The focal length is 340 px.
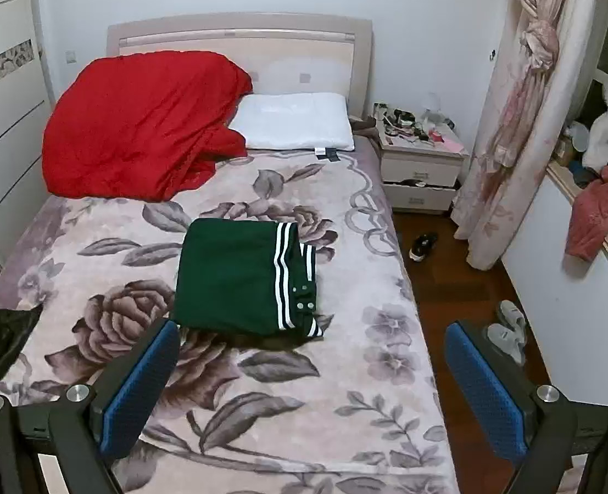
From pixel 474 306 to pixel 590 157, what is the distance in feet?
3.015

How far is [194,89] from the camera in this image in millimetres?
1287

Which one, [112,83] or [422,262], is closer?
[112,83]

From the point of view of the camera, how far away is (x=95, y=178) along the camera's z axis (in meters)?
1.175

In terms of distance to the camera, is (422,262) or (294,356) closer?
(294,356)

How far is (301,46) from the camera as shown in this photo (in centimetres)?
148.1

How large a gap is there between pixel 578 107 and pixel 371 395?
1.582 metres

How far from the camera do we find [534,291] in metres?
1.259

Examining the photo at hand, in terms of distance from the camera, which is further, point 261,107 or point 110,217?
point 261,107

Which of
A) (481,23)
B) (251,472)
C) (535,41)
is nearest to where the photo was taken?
(251,472)

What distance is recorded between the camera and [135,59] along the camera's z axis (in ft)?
4.236

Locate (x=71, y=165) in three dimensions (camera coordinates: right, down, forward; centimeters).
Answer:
(-98.4, -32.6, 116.7)

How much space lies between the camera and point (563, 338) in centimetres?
103.1

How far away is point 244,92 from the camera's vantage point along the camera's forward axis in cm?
155.4

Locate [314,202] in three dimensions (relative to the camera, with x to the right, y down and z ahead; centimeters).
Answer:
(3.8, -16.5, 126.0)

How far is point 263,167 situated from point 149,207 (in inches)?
19.47

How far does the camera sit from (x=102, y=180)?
3.857 ft

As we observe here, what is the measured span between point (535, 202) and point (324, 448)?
52.32 inches

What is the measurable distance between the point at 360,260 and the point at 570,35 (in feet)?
3.993

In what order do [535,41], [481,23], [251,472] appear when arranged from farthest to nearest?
1. [481,23]
2. [535,41]
3. [251,472]

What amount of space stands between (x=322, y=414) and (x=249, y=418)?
171mm

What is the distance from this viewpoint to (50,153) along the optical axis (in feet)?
3.780

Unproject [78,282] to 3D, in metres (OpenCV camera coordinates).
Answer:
(-0.718, 0.125, 0.911)
